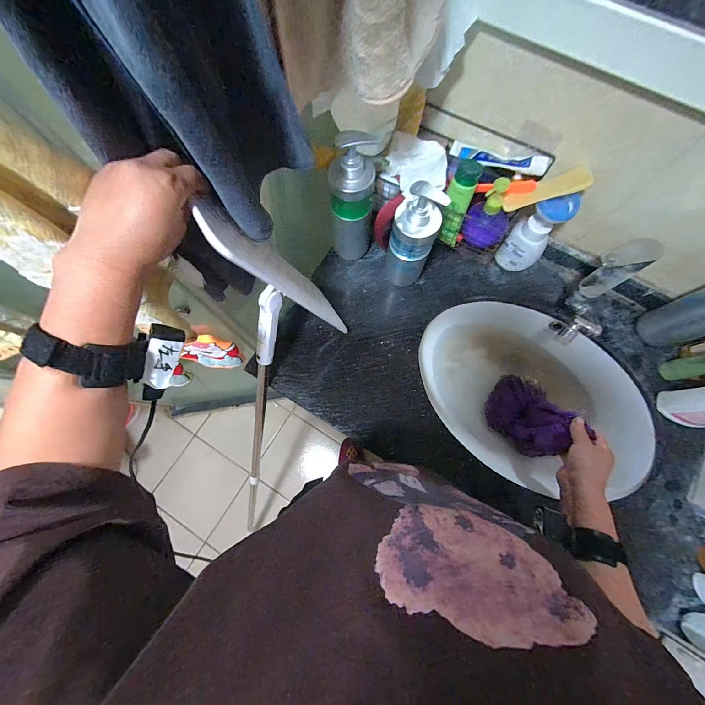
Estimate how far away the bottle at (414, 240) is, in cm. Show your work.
Edge pixels: (431, 185), (393, 285)
Physical span ≈ 19.2 cm
Span in the image = √((431 - 393)² + (285 - 185)²) = 107 px
Focal length ≈ 300 px
Distance from the camera = focal length · physical span / span in the image = 300 · 19.2 / 107 = 53.8 cm
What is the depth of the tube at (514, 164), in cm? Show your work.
Edge pixels: (449, 150), (552, 164)
Physical span ≈ 18.2 cm
Span in the image = √((552 - 449)² + (164 - 150)²) = 104 px
Distance from the camera = focal length · physical span / span in the image = 300 · 18.2 / 104 = 52.5 cm
